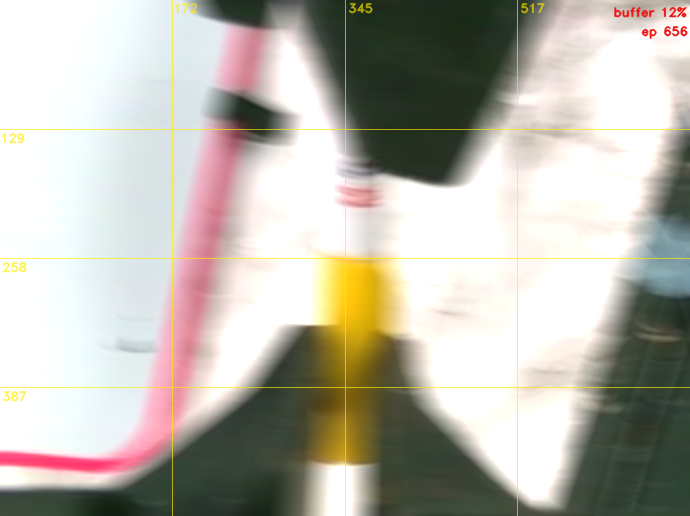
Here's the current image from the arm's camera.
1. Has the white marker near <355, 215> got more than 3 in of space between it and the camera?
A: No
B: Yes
B
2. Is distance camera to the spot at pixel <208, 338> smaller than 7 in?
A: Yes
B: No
B
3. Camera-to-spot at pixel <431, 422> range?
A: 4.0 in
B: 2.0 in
A
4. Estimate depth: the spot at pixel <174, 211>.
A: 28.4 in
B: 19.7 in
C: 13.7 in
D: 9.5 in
C
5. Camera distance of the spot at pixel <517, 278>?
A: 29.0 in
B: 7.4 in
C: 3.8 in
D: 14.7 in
D
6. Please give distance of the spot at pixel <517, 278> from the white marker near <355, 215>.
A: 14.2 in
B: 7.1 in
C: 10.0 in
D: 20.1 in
C
